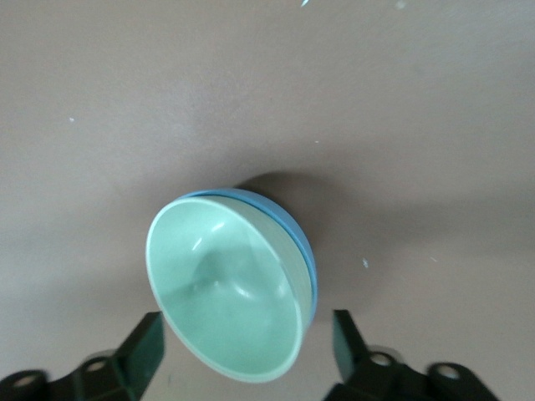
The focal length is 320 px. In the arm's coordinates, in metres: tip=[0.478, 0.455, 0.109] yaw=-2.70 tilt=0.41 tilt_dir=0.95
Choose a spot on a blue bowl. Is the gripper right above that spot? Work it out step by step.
Blue bowl: pixel (303, 251)
Spot straight below the gripper: (302, 236)
Gap right in the picture ~ 0.013 m
Gap up in the picture ~ 0.011 m, after correcting for the viewing angle (in raw pixels, the point is below the landing spot)
Picture right, in the arm's axes = (cos(yaw), sin(yaw)) = (cos(-2.70), sin(-2.70)) = (-0.904, -0.427)
Picture up, in the arm's axes = (-sin(yaw), cos(yaw)) = (0.427, -0.904)
Move = gap right * picture right + gap up * picture up = 0.013 * (-0.904, -0.427) + 0.011 * (0.427, -0.904) = (-0.007, -0.015) m
Goal = tip + move = (0.478, 0.455) + (-0.007, -0.015) = (0.471, 0.440) m
Distance to move = sqrt((-0.007)**2 + (-0.015)**2) = 0.017 m
Lined up (within 0.02 m)? 0.017 < 0.02, so yes
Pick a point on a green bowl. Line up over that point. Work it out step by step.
Green bowl: pixel (226, 287)
Spot straight below the gripper: (302, 236)
Gap right in the picture ~ -0.062 m
Gap up in the picture ~ -0.050 m
Picture right, in the arm's axes = (cos(yaw), sin(yaw)) = (cos(-2.70), sin(-2.70)) = (-0.904, -0.427)
Picture up, in the arm's axes = (-sin(yaw), cos(yaw)) = (0.427, -0.904)
Move = gap right * picture right + gap up * picture up = -0.062 * (-0.904, -0.427) + (-0.050) * (0.427, -0.904) = (0.035, 0.072) m
Goal = tip + move = (0.478, 0.455) + (0.035, 0.072) = (0.513, 0.527) m
Distance to move = sqrt(0.035**2 + 0.072**2) = 0.080 m
Lined up already (within 0.02 m)? 0.080 >= 0.02, so no
